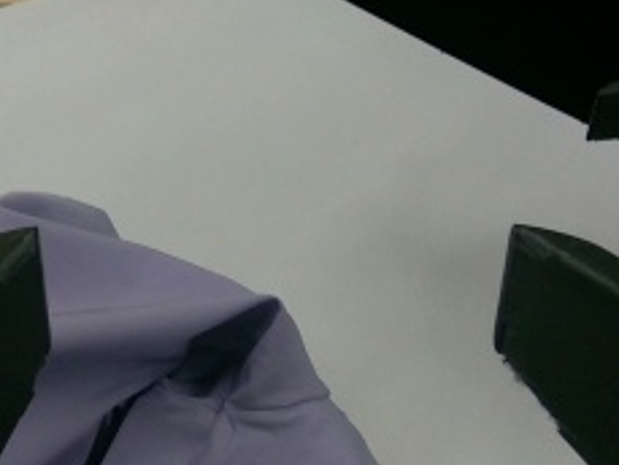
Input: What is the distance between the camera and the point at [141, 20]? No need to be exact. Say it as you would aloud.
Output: Forty-five centimetres.
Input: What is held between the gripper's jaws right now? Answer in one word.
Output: Nothing
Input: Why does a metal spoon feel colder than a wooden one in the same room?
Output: Metal conducts heat away from your hand faster than wood does.
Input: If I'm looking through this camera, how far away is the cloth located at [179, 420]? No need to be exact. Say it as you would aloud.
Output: Eighteen centimetres.
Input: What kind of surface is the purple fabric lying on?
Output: A plain, pale grey-white surface
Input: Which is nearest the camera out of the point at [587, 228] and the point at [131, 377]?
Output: The point at [131, 377].
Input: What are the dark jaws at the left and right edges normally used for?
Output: Gripping and picking things up
